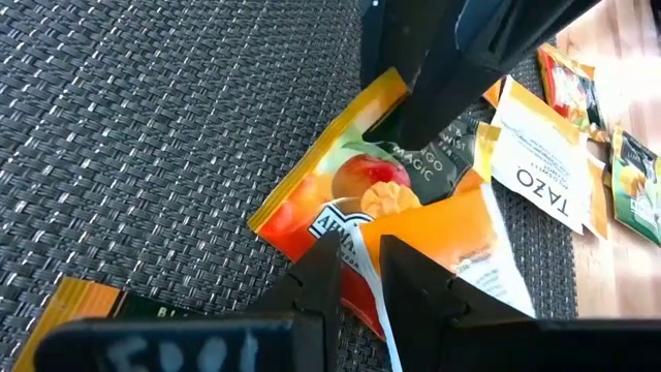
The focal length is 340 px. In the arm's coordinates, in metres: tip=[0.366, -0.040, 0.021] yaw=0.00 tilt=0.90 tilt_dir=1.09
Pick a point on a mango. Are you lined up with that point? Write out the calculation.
Mango: pixel (351, 191)
Spot straight below the gripper: (364, 247)
Error right in the picture ≈ -0.005 m
Error up in the picture ≈ 0.018 m
Picture right, in the arm's axes = (cos(yaw), sin(yaw)) = (cos(0.00), sin(0.00)) = (1.000, 0.000)
Picture up, in the arm's axes = (-sin(yaw), cos(yaw)) = (0.000, 1.000)
Move = error right * picture right + error up * picture up = -0.005 * (1.000, 0.000) + 0.018 * (0.000, 1.000) = (-0.005, 0.018) m
New position = tip + move = (0.366, -0.040) + (-0.005, 0.018) = (0.361, -0.022) m
Distance to move = sqrt((-0.005)^2 + 0.018^2) = 0.019 m
Lined up (within 0.02 m)? 0.019 < 0.02, so yes
